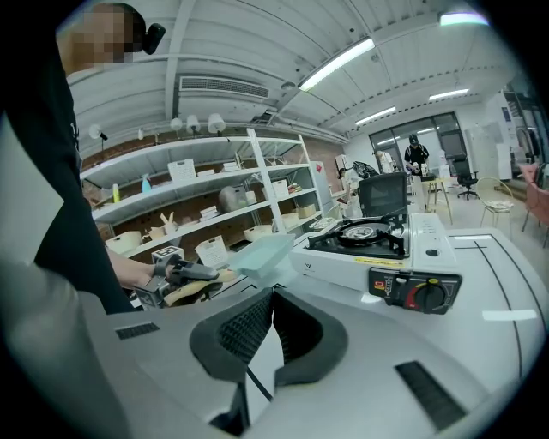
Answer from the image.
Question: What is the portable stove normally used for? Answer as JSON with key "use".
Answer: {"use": "heating and cooking food"}

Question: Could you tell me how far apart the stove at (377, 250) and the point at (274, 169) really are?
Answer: The point at (274, 169) lies at a distance from the stove at (377, 250) of about 1.65 m.

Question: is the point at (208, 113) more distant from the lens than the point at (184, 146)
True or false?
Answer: true

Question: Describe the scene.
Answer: A fisheye view past a gripper's dark, textured fingers shows a white portable gas stove with a black top on a white table. A person in dark clothes stands at the left holding a device, in front of white shelves filled with assorted items. Behind is a large room with strip lights, chairs and another person in the distance.

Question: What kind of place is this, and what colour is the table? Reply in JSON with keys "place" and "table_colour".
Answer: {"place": "large indoor room with shelves, tables and chairs", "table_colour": "white"}

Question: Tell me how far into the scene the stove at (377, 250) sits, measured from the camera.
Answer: Relative to the camera, the stove at (377, 250) sits at a depth of 0.19 m.

